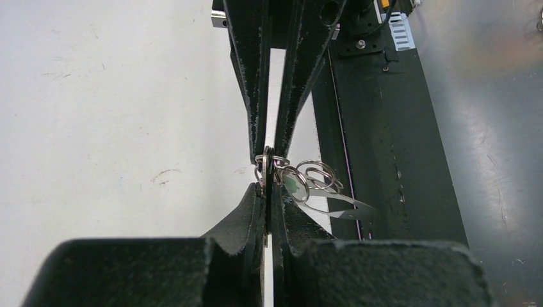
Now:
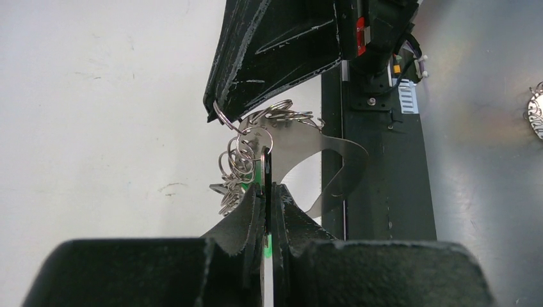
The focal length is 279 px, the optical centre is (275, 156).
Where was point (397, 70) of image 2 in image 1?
[385, 4]
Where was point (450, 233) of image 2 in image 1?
[466, 172]
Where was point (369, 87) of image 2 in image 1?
[356, 29]
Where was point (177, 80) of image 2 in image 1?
[149, 61]
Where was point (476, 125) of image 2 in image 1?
[482, 49]
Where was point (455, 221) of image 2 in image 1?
[470, 158]
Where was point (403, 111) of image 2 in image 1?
[398, 48]
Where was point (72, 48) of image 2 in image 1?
[35, 49]
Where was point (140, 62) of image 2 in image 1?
[107, 50]
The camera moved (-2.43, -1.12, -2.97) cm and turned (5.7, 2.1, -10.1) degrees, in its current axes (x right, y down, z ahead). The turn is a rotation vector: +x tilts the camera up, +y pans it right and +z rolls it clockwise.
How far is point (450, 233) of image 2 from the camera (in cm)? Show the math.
Same point in image 1: (466, 172)
Lens distortion: small
With the camera's turn undone = (466, 172) rotated by (-5.7, -2.1, 10.1) degrees = (446, 232)
Parallax in x = 446 - 450 = -4 px, too small to triangulate
Depth: about 39.6 cm
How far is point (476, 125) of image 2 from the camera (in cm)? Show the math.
Same point in image 1: (482, 49)
Lens distortion: small
With the camera's turn undone = (482, 49) rotated by (-5.7, -2.1, 10.1) degrees = (474, 117)
Parallax in y = 117 - 125 = -8 px, too small to triangulate
Depth: about 45.6 cm
